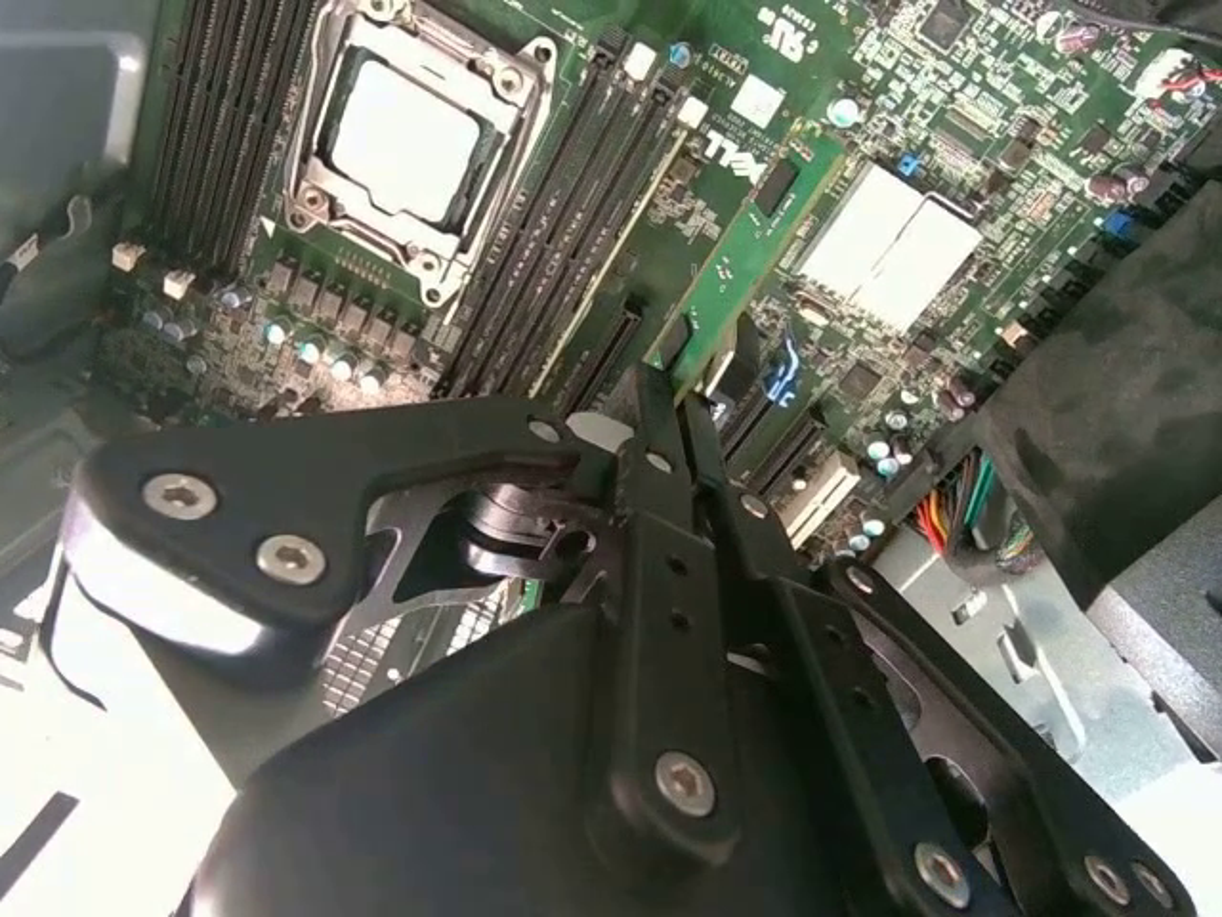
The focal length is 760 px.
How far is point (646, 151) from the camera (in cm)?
25.0
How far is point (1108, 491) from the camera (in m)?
0.191
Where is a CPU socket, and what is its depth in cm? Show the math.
Position in the image: (422, 123)
Opposite edges: (298, 120), (519, 180)
Apparent span = √((519 − 298)² + (180 − 120)²) = 229 px
Physical span ≈ 7.8 cm
Distance = focal length × physical span / apparent span = 760 × 7.8 / 229 = 25.9 cm
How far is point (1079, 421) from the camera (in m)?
0.211
